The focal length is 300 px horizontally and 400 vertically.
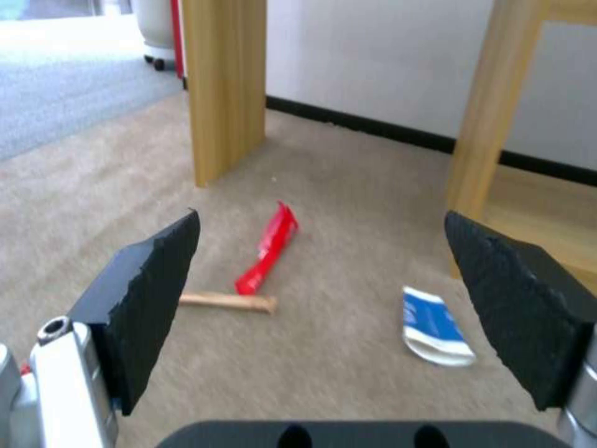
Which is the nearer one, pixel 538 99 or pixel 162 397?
pixel 162 397

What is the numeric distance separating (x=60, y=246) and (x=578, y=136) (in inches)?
60.42

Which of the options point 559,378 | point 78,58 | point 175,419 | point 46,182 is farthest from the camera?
point 78,58

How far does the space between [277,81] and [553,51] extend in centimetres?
100.5

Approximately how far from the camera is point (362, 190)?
0.900 meters

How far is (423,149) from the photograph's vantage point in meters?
1.165

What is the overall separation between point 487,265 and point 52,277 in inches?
28.56

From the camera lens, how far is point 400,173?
1.000 meters

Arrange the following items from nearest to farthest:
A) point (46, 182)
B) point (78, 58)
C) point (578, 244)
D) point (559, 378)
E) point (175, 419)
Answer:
point (559, 378), point (175, 419), point (578, 244), point (46, 182), point (78, 58)

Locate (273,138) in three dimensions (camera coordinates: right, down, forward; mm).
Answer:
(-96, -243, 1138)

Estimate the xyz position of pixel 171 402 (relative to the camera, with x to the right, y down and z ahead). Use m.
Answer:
(-0.181, 0.193, 0.423)

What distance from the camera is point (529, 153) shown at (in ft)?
3.508

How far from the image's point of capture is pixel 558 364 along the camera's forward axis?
0.072 meters

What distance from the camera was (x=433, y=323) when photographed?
1.707 ft

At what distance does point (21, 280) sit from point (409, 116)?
1218 mm

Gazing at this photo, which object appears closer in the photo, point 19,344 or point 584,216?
point 19,344

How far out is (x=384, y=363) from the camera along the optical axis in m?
0.488

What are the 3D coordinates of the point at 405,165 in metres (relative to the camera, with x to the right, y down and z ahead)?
(0.377, -0.155, 1.052)

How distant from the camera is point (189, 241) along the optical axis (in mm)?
116

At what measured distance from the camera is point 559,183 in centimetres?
79.8

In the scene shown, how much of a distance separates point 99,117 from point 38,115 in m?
0.223

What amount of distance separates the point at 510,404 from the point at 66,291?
774 mm

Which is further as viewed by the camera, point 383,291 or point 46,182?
point 46,182
